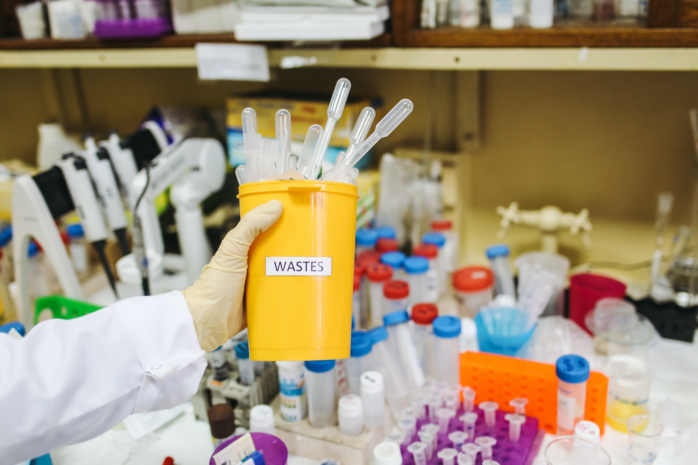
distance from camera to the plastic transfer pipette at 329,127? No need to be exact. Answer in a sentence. The camera is 58 centimetres from the plastic transfer pipette at 329,127.
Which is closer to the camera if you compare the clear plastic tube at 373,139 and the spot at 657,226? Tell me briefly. Closer: the clear plastic tube at 373,139
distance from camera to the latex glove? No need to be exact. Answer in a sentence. The camera is 57 centimetres from the latex glove.
